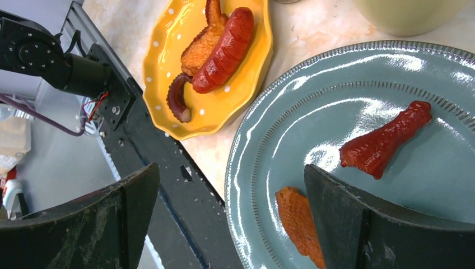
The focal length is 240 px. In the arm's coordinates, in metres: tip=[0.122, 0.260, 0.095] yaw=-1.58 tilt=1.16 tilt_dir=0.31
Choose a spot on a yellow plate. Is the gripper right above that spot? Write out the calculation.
Yellow plate: pixel (215, 106)
Where the gripper would land: (284, 173)
Gap right in the image ≈ -0.076 m
Gap up in the image ≈ 0.073 m
Image right, in the arm's axes = (cos(yaw), sin(yaw)) = (cos(-1.58), sin(-1.58)) = (-0.009, -1.000)
Image up, in the arm's axes = (-sin(yaw), cos(yaw)) = (1.000, -0.009)
Move = gap right * image right + gap up * image up = -0.076 * (-0.009, -1.000) + 0.073 * (1.000, -0.009) = (0.074, 0.075) m
Goal = tip + move = (0.122, 0.260) + (0.074, 0.075) = (0.196, 0.335) m
Length of the move = sqrt(0.074^2 + 0.075^2) = 0.105 m
Lined up (within 0.02 m)? 0.105 >= 0.02, so no
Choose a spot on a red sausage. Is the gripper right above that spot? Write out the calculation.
Red sausage: pixel (218, 68)
Where the gripper would land: (284, 173)
Gap right in the image ≈ -0.052 m
Gap up in the image ≈ 0.102 m
Image right, in the arm's axes = (cos(yaw), sin(yaw)) = (cos(-1.58), sin(-1.58)) = (-0.009, -1.000)
Image up, in the arm's axes = (-sin(yaw), cos(yaw)) = (1.000, -0.009)
Move = gap right * image right + gap up * image up = -0.052 * (-0.009, -1.000) + 0.102 * (1.000, -0.009) = (0.102, 0.051) m
Goal = tip + move = (0.122, 0.260) + (0.102, 0.051) = (0.224, 0.311) m
Length of the move = sqrt(0.102^2 + 0.051^2) = 0.114 m
Lined up (within 0.02 m)? 0.114 >= 0.02, so no
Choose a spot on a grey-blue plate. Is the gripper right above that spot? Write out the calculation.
Grey-blue plate: pixel (343, 92)
Where the gripper would land: (284, 173)
Gap right in the image ≈ 0.055 m
Gap up in the image ≈ 0.060 m
Image right, in the arm's axes = (cos(yaw), sin(yaw)) = (cos(-1.58), sin(-1.58)) = (-0.009, -1.000)
Image up, in the arm's axes = (-sin(yaw), cos(yaw)) = (1.000, -0.009)
Move = gap right * image right + gap up * image up = 0.055 * (-0.009, -1.000) + 0.060 * (1.000, -0.009) = (0.060, -0.056) m
Goal = tip + move = (0.122, 0.260) + (0.060, -0.056) = (0.182, 0.204) m
Length of the move = sqrt(0.060^2 + (-0.056)^2) = 0.082 m
Lined up (within 0.02 m)? 0.082 >= 0.02, so no
